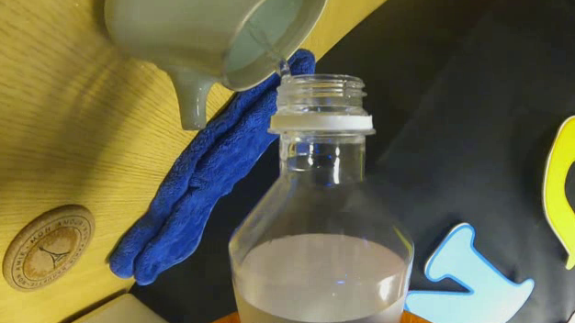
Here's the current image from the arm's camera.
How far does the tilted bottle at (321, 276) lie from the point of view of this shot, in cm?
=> 7.7cm
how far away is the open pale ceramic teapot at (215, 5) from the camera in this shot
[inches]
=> 3.2in
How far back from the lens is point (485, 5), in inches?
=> 15.7in
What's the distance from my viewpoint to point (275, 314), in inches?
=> 3.1in
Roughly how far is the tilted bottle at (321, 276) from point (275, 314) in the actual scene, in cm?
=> 2.1cm
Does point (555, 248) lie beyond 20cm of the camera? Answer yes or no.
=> Yes
